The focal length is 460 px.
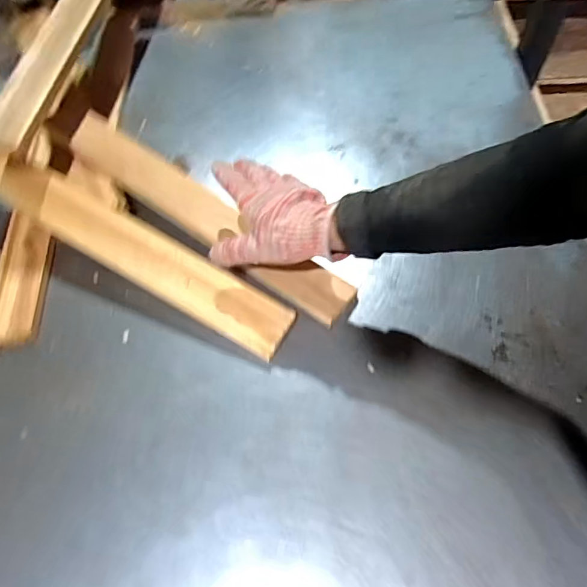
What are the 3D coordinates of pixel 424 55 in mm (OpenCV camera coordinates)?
(210, -381, 739)

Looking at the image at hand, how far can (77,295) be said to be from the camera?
54.9 centimetres

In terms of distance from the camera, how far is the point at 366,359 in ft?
1.637

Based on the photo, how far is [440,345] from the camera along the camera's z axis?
0.507m

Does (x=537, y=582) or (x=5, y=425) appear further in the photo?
(x=5, y=425)

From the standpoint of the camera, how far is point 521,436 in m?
0.452

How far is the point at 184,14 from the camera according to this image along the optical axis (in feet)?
2.781

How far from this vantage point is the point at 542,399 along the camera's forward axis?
46.7cm

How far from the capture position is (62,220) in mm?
537

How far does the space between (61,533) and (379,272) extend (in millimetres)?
416

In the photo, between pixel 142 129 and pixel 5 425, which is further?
pixel 142 129

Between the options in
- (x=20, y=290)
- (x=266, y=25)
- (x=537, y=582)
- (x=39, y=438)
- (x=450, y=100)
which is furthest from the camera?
(x=266, y=25)

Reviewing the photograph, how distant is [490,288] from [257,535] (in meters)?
0.361

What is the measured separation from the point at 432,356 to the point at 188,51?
65.9 centimetres

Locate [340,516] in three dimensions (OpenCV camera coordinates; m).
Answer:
(0.043, 0.207, 0.429)

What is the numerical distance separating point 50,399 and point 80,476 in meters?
0.093

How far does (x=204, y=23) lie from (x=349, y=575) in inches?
34.16

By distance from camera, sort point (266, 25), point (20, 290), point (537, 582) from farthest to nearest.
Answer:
1. point (266, 25)
2. point (20, 290)
3. point (537, 582)

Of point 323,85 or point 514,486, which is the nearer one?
point 514,486

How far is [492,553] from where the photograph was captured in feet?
1.345

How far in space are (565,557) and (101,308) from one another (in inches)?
20.81

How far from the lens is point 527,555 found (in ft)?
1.343

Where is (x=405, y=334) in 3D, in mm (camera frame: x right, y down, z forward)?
(124, 46, 514)
